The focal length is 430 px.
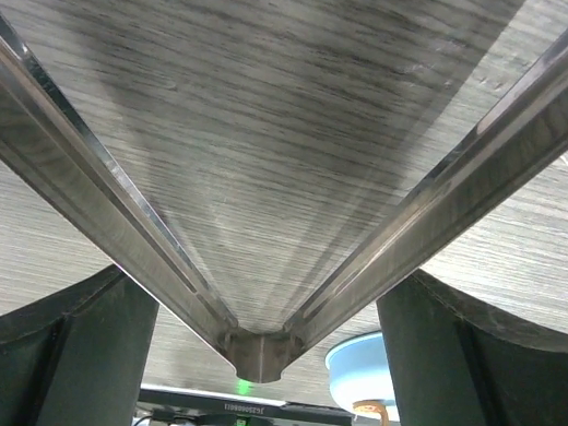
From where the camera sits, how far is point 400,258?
0.111m

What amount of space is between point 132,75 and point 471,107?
0.245 ft

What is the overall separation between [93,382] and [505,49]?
10.8 centimetres

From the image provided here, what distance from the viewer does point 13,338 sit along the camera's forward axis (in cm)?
6.8

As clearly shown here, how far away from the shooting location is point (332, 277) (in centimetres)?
15.0

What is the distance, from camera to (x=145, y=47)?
86 mm

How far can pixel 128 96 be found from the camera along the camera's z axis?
0.096m

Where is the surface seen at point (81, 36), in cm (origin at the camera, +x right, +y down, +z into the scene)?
(-4.1, -3.5, 8.4)

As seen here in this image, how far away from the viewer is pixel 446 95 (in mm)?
93

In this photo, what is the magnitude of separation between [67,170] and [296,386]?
0.853 ft

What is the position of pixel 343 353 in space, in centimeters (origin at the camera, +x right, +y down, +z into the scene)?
(3.0, 7.2, 22.1)

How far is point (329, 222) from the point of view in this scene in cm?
13.4

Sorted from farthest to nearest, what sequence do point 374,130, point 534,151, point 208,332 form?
point 208,332, point 374,130, point 534,151

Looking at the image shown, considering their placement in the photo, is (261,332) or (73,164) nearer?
(73,164)

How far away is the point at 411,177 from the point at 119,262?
0.261 ft

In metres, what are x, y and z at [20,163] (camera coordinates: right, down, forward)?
(-0.049, -0.009, 0.077)

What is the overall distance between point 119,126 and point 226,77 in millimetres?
32

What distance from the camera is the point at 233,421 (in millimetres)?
346

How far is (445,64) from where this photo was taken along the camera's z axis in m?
0.087

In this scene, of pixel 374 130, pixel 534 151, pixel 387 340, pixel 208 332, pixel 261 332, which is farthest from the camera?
pixel 261 332

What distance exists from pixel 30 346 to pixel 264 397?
30.1cm

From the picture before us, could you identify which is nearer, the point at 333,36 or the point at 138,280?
the point at 333,36

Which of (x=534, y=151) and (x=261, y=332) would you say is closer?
(x=534, y=151)
